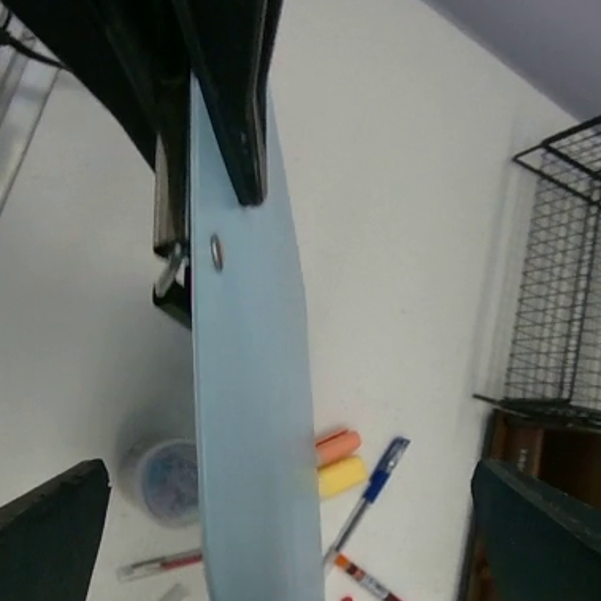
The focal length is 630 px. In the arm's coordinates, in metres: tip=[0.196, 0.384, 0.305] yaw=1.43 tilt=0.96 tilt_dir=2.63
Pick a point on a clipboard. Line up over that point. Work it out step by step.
Clipboard: at (249, 470)
Spot straight below the gripper: (78, 424)
Offset right in the picture ≈ -0.023 m (measured in the arm's xy plane; from this camera angle, the point appears right of the landing spot)
Offset up in the picture ≈ 0.006 m (measured in the arm's xy plane; from this camera angle, the point appears below the landing spot)
Picture right, in the arm's axes = (cos(yaw), sin(yaw)) = (cos(1.43), sin(1.43)) = (0.140, 0.990)
Picture up, in the arm's axes = (-sin(yaw), cos(yaw)) = (-0.990, 0.140)
Move = offset right · picture right + offset up · picture up = -0.023 · (0.140, 0.990) + 0.006 · (-0.990, 0.140) = (-0.009, -0.022) m
Goal = tip + move = (0.196, 0.384) + (-0.009, -0.022) = (0.187, 0.362) m
Length of the move = √((-0.009)² + (-0.022)²) = 0.024 m
Already lined up (within 0.02 m)? 0.024 ≥ 0.02, so no
